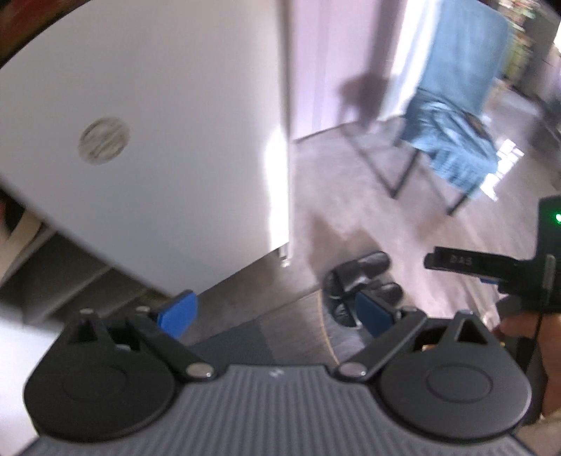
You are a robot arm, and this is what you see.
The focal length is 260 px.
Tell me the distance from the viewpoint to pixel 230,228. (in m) 0.572m.
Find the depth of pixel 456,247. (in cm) 97.0cm.
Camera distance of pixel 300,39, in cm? 69.9cm.
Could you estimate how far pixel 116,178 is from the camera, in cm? 29.9cm.
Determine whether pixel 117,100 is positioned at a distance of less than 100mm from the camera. No.
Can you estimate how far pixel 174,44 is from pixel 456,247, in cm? 120.7cm.
